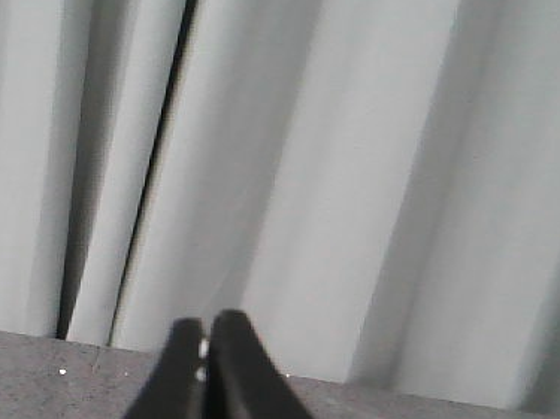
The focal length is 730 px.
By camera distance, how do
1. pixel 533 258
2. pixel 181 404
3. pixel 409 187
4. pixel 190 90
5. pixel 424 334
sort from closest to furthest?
pixel 181 404, pixel 190 90, pixel 409 187, pixel 533 258, pixel 424 334

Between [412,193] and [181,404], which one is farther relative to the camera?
[412,193]

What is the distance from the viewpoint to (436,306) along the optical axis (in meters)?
0.757

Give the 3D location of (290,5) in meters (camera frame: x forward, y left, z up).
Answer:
(0.638, -0.009, 0.179)

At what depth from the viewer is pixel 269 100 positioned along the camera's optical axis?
0.668 metres

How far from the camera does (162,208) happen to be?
0.657 metres

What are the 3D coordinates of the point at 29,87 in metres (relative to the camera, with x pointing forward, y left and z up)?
(0.608, 0.214, 0.104)

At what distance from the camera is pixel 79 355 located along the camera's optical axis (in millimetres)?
677

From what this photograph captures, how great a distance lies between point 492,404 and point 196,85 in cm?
43.1

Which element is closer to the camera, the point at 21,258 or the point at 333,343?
the point at 21,258

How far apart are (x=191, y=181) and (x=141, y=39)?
0.134 metres

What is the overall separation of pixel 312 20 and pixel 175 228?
225mm

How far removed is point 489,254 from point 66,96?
419 millimetres

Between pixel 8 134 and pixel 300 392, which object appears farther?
pixel 300 392

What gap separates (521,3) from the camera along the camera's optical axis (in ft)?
2.156

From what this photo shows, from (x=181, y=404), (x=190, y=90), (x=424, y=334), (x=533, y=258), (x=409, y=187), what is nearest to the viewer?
(x=181, y=404)

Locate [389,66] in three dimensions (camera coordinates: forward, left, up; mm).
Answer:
(644, -94, 124)

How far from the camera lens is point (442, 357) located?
769 millimetres

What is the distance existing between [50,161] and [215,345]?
563 mm

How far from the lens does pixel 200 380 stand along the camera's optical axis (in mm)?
92

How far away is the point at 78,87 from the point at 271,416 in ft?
1.898

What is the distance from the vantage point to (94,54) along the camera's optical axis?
621 mm

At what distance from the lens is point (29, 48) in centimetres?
59.8
